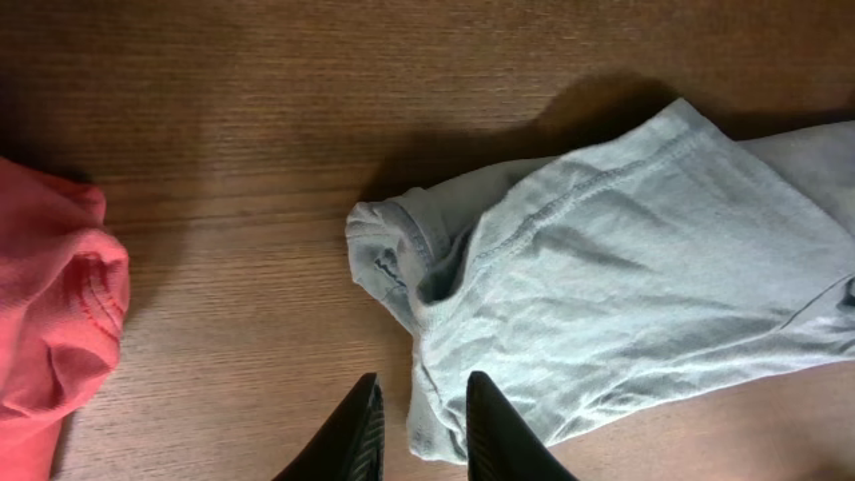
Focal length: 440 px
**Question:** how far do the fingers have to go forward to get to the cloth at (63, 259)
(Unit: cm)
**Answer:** 2.0 centimeters.

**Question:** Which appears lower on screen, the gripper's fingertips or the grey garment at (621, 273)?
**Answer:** The gripper's fingertips.

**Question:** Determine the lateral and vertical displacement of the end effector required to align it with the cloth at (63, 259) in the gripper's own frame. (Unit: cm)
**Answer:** 8.7 centimeters left; 2.3 centimeters up.

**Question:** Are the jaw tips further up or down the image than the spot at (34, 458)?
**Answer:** Up.

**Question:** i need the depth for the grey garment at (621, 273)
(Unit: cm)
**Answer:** 18.6 centimeters.

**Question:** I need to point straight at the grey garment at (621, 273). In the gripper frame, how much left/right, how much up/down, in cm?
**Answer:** 8.4 centimeters right; 2.2 centimeters down.

